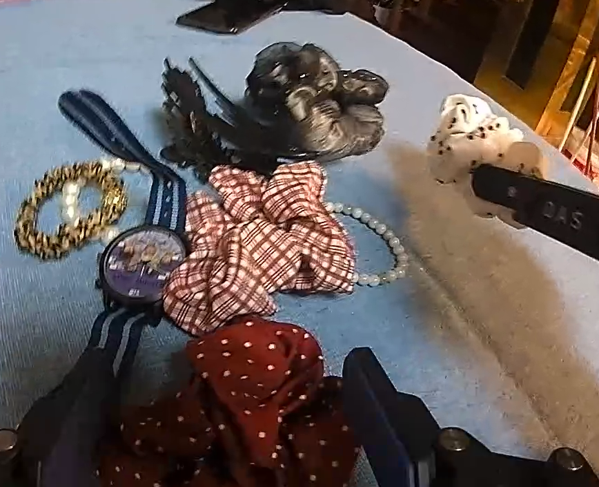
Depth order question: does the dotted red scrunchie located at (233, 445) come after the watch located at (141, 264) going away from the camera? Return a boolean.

false

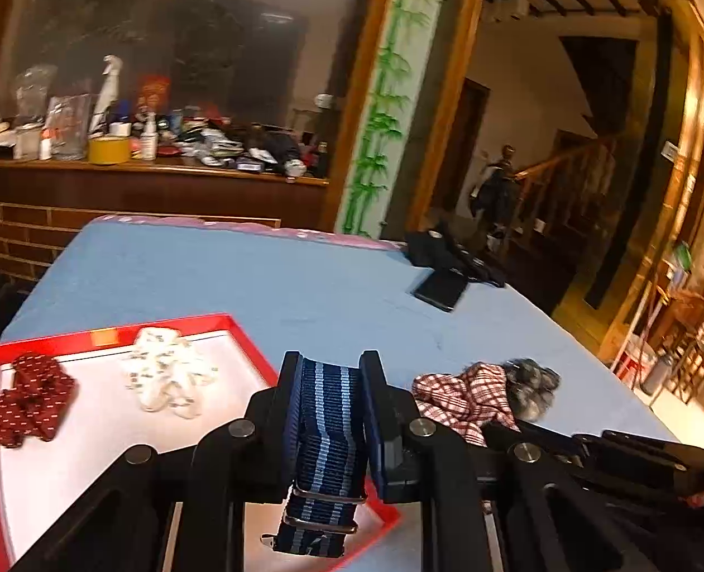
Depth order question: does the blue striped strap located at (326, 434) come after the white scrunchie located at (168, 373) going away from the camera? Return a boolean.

false

